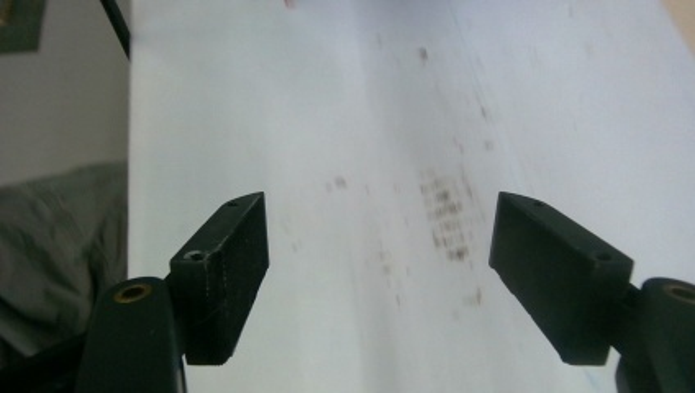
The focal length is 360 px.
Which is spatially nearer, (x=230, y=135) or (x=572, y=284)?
(x=572, y=284)

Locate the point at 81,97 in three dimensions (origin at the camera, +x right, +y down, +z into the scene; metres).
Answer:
(-0.783, -0.292, 1.042)

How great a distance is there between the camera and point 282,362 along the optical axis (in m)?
0.24

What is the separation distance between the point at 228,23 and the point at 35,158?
3.309ft

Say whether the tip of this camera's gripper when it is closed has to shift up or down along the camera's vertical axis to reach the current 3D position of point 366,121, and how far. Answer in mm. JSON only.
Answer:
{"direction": "up", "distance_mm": 68}

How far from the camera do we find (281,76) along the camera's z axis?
30.7cm

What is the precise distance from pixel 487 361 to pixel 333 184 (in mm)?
164

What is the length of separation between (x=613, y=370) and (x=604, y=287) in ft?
0.78

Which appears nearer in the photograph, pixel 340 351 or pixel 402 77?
pixel 340 351

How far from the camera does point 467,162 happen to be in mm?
284

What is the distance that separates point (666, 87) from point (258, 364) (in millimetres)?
404

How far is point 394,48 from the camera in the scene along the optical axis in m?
0.32

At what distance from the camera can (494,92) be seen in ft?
1.00

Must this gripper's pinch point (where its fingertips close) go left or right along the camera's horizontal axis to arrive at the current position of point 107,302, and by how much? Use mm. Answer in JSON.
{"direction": "left", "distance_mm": 51}

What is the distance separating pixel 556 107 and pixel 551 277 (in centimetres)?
27.9

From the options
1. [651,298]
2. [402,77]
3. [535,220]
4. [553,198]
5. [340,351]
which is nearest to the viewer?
[651,298]

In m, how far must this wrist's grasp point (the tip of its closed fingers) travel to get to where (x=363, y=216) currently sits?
0.16

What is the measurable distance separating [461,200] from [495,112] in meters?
0.09

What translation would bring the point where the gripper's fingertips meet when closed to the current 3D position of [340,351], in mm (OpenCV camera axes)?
(-13, 98, 127)

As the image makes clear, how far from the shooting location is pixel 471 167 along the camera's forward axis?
0.28m

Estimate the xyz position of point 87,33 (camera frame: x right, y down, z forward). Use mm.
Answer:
(-815, -512, 1111)

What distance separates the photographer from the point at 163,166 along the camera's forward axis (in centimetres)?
28.0

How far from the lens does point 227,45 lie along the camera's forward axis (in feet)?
1.04

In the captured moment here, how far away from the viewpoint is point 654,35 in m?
0.33

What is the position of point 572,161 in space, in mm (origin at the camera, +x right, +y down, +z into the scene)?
(183, -28, 287)

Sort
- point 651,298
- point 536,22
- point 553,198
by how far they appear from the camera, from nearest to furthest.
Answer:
point 651,298, point 553,198, point 536,22

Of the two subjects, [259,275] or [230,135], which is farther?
[230,135]
